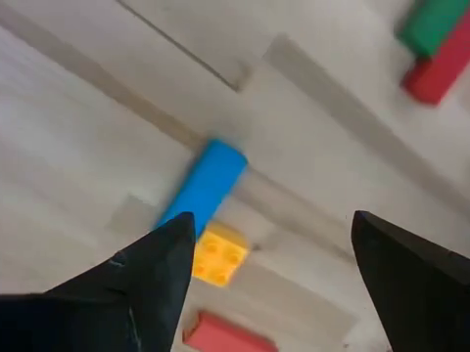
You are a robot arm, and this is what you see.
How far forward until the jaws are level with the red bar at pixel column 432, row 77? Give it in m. Around 0.109m.
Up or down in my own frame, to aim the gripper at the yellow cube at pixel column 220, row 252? Down.
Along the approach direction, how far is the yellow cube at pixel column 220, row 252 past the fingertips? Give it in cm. Around 7.4cm.
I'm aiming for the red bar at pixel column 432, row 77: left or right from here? Right.
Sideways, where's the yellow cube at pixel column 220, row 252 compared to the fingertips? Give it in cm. Left: 3.0cm.
